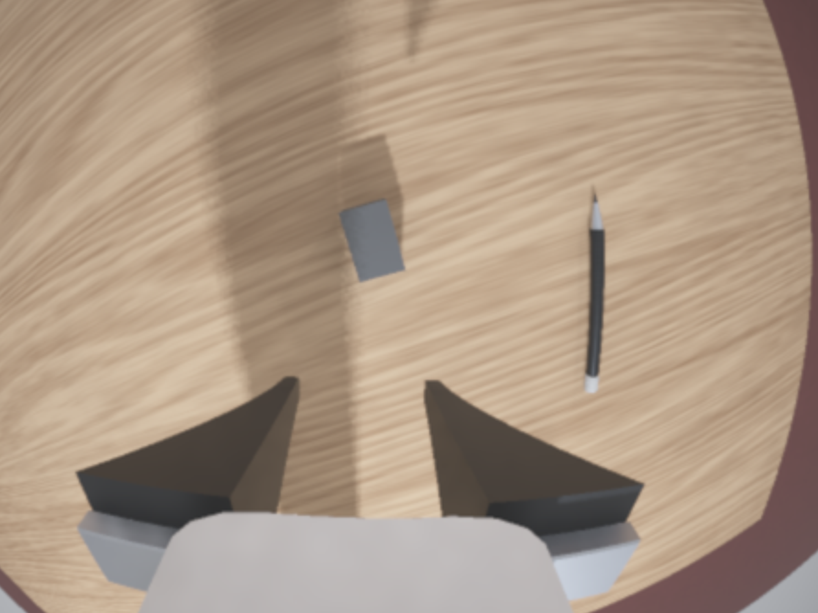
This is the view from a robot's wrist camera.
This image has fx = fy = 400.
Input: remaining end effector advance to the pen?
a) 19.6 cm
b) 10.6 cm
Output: b)
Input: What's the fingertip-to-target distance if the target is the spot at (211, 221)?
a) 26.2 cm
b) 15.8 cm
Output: b)
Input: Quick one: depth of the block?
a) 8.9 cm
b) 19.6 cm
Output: b)
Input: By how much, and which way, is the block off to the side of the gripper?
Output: 0.5 cm right
